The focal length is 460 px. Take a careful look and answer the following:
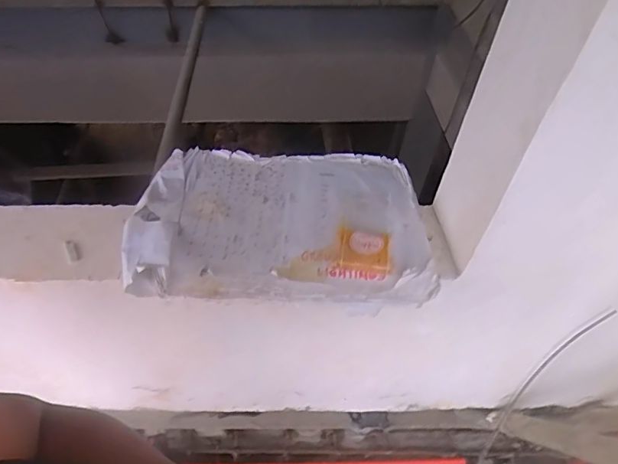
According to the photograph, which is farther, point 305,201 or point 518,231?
point 305,201

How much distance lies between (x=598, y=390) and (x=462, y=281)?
2.100ft

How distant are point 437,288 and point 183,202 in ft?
1.420

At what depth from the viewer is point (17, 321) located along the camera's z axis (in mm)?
777

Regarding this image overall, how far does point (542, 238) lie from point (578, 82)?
250 mm

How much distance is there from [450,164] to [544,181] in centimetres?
18.7

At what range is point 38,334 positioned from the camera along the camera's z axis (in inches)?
32.04

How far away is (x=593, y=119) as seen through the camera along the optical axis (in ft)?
1.676

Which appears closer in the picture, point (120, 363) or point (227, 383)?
point (120, 363)

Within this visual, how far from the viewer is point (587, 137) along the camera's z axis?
20.81 inches

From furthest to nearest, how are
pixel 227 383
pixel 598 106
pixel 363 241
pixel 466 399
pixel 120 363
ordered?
pixel 466 399 > pixel 227 383 > pixel 120 363 > pixel 363 241 > pixel 598 106

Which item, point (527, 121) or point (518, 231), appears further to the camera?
point (518, 231)

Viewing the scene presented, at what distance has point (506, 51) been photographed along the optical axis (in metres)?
0.582

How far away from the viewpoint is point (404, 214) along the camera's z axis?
2.531 feet

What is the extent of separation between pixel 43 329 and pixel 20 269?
170mm

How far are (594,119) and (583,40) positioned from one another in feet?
0.335

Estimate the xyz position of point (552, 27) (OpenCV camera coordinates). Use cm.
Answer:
(25.2, -21.3, 49.9)

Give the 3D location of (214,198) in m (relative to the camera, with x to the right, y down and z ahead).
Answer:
(-0.166, -0.058, 0.789)

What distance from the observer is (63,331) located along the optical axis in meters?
0.811

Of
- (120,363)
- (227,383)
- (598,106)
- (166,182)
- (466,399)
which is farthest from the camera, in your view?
(466,399)

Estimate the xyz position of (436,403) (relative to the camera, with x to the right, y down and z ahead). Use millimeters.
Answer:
(305, 414, 1136)

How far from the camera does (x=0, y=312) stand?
74.8cm

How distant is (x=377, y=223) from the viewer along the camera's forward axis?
2.461 feet
